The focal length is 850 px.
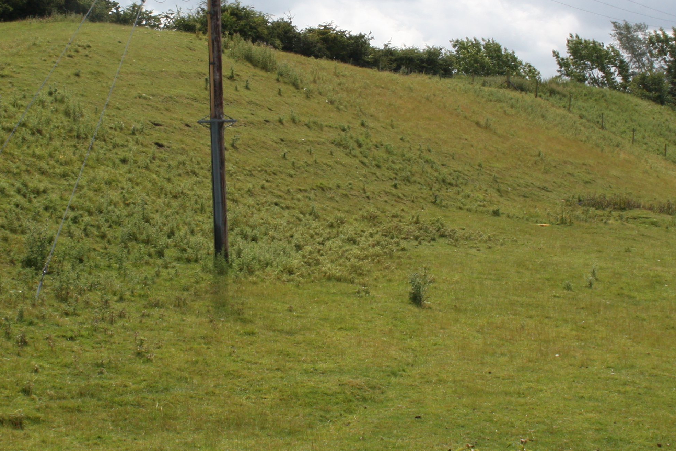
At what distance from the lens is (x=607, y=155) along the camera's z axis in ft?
171

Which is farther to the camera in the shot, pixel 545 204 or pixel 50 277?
pixel 545 204

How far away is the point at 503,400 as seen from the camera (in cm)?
1416

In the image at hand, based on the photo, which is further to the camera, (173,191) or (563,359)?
(173,191)

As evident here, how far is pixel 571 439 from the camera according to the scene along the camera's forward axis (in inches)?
485

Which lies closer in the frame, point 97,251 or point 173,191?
point 97,251

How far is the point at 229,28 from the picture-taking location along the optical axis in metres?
62.3

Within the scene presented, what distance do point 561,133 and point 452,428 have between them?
43746 millimetres

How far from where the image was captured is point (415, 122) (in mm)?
44648

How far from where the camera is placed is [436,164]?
3910 cm

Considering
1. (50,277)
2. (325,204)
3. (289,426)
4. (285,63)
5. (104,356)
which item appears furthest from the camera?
(285,63)

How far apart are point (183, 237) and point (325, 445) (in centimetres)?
1137

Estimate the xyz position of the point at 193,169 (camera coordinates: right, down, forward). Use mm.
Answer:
(-4882, -1908, 28124)

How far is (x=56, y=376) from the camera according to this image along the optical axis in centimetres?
1386

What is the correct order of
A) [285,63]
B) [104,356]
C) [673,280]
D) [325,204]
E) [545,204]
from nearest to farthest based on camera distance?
[104,356] → [673,280] → [325,204] → [545,204] → [285,63]

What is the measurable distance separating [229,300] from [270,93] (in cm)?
2252

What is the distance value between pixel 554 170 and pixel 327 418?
33.7m

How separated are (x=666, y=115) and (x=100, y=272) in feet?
226

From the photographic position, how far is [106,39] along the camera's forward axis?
131 ft

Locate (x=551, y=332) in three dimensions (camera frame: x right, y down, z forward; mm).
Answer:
(4540, 2248, 18824)

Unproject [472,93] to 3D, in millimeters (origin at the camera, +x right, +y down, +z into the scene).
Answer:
(9064, -9030, 57643)

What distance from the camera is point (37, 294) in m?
16.8

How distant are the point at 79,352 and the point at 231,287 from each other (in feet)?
17.0
